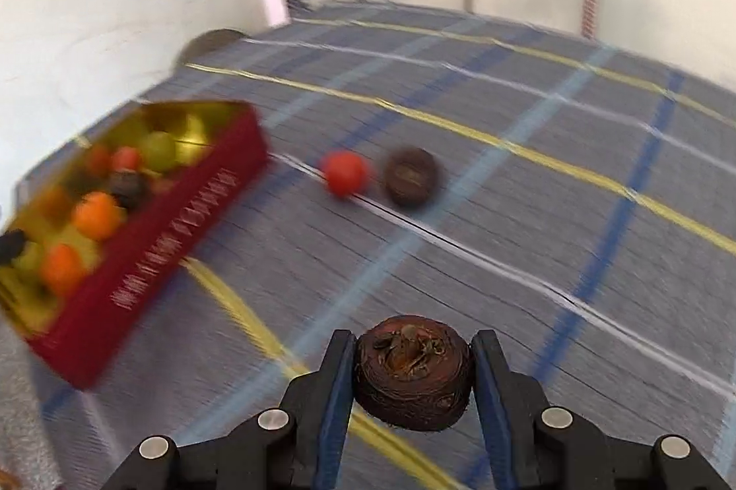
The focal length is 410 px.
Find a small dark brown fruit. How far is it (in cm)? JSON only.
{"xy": [410, 173], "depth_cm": 24.4}
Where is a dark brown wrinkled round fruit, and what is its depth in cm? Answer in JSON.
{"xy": [414, 372], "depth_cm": 10.4}
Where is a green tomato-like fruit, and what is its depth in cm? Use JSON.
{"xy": [157, 146], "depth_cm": 29.6}
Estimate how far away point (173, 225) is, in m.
0.222
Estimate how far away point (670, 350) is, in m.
0.169
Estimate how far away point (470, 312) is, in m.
0.198
